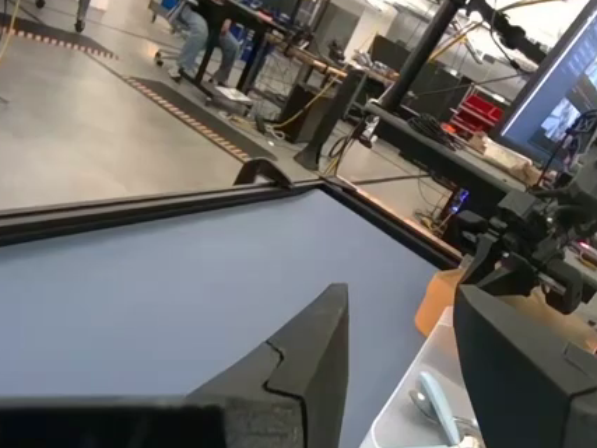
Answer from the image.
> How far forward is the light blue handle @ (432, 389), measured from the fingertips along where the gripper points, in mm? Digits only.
231
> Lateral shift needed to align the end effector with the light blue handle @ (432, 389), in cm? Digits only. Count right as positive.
5.1
